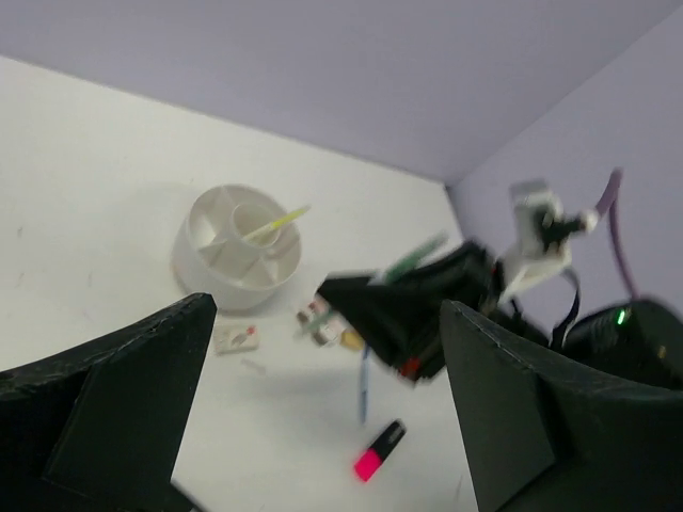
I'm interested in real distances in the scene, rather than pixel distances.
**what is distance between the spot at (619, 294) and the spot at (232, 444)**
67.2 cm

**Give the depth of the spot at (572, 234) relative to the camera.**
24.6 cm

**camera to the spot at (619, 294) distance pls**
72.0 cm

**Estimate the distance between the camera and the spot at (232, 444).**
48.0 cm

**Camera-to-spot at (113, 218) range?**
52.5 cm

